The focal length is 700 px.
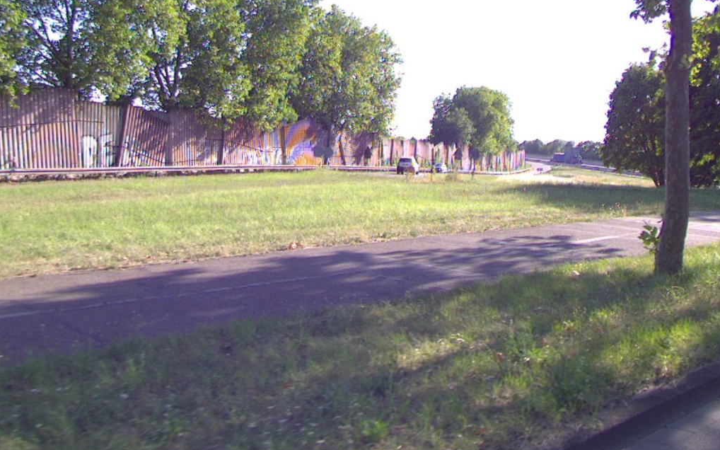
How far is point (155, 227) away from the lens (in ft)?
43.3

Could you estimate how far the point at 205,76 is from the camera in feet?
176

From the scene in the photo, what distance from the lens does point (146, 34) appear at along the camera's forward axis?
41.5 metres

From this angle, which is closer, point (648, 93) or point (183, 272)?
point (183, 272)

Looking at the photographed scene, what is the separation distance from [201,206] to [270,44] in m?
38.2

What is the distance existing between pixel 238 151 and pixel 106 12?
18726 mm

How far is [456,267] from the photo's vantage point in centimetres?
977

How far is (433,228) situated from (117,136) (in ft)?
109

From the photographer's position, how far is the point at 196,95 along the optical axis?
2104 inches

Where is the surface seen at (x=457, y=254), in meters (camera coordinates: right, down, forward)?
(1.50, 0.42, 10.99)

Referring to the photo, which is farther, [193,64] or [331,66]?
[331,66]

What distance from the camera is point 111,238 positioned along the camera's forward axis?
11.3 m

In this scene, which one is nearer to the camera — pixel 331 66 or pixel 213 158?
pixel 213 158

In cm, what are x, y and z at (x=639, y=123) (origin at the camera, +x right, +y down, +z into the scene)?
(3020, -1070, 7704)

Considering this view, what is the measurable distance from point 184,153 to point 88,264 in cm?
4076

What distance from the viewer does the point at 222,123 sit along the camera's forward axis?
51.8m

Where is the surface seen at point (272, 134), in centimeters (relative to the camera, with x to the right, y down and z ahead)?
(-780, -776, 6135)

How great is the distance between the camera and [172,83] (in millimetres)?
46428

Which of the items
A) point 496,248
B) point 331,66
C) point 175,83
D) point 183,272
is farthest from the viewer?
point 331,66

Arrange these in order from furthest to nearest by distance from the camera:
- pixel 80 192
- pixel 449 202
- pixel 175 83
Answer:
pixel 175 83, pixel 80 192, pixel 449 202

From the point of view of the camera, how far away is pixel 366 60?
7142 centimetres

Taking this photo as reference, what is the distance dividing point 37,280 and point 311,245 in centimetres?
436

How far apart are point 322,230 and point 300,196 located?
9203 mm
